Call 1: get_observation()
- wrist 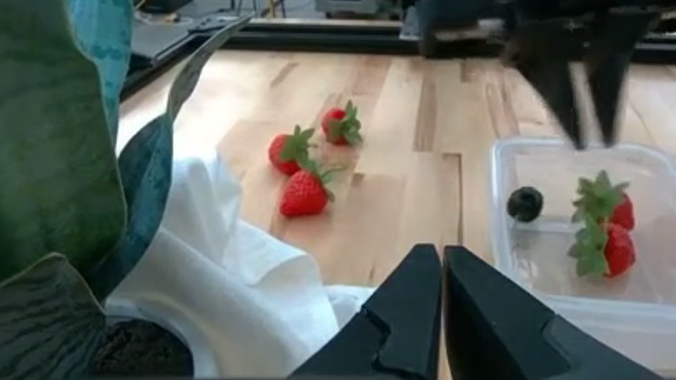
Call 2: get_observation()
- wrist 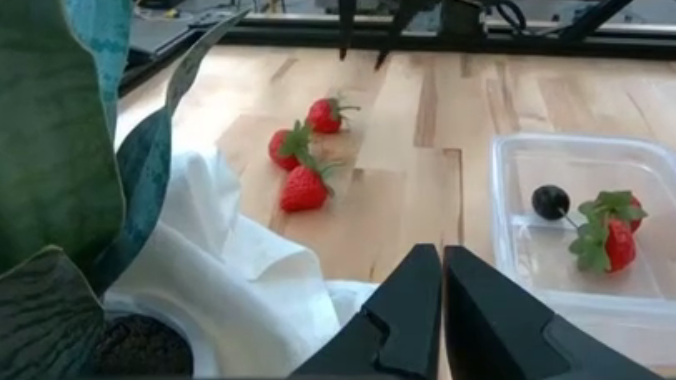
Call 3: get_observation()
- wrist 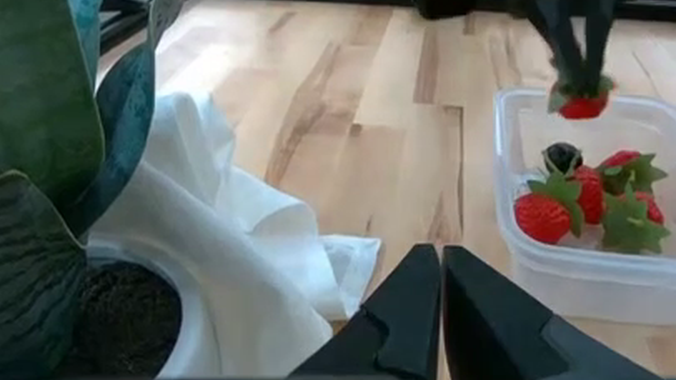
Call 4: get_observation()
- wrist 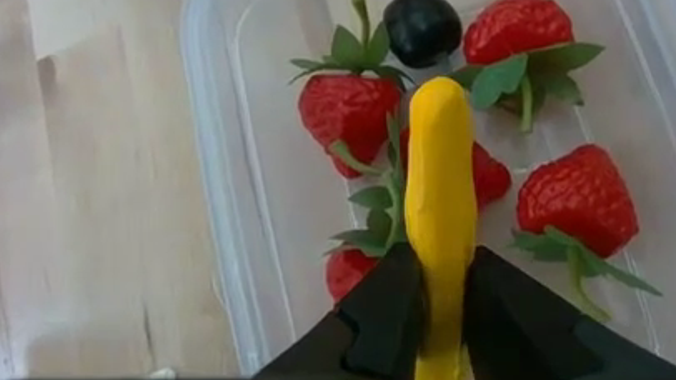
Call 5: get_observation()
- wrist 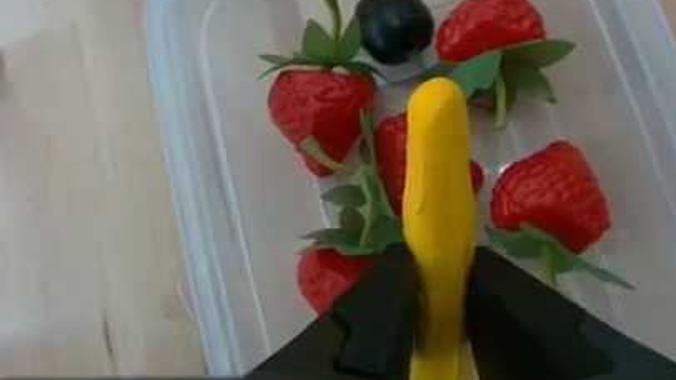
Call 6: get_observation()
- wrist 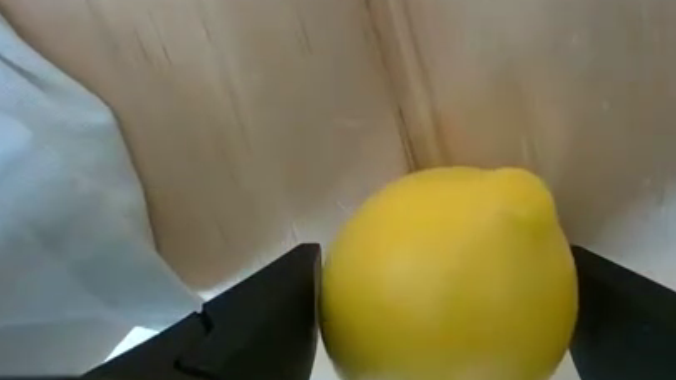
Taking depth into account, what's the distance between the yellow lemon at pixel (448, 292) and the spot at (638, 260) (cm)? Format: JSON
{"result_cm": 5.5}

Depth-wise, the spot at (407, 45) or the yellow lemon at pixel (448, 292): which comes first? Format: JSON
{"result": "yellow lemon at pixel (448, 292)"}

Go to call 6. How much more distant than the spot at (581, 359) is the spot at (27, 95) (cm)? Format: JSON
{"result_cm": 2.8}

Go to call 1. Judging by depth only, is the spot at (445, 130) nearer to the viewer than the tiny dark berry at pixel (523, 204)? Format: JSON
{"result": false}

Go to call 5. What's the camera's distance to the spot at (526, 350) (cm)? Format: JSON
{"result_cm": 6.9}

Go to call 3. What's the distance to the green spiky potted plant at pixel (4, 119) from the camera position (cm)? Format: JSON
{"result_cm": 11.0}

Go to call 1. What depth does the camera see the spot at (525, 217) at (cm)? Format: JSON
{"result_cm": 38.0}

